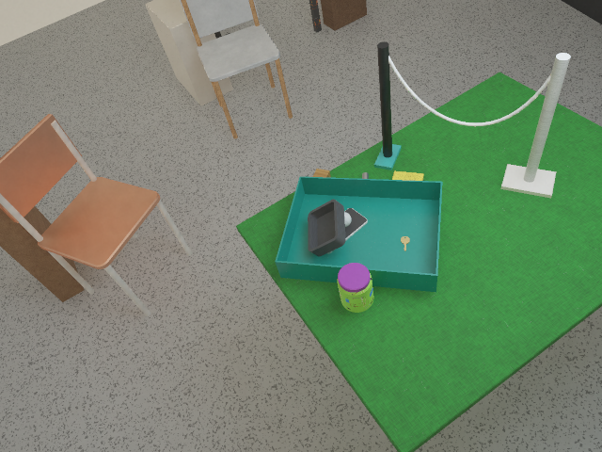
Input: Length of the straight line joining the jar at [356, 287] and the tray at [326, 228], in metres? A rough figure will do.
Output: 0.3
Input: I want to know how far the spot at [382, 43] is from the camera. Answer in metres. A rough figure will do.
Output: 1.2
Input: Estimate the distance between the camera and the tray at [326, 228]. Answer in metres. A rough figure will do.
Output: 1.3
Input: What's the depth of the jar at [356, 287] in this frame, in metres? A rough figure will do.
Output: 1.1
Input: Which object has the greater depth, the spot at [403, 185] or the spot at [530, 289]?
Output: spot at [403, 185]
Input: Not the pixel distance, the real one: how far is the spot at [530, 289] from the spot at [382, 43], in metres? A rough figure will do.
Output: 0.7
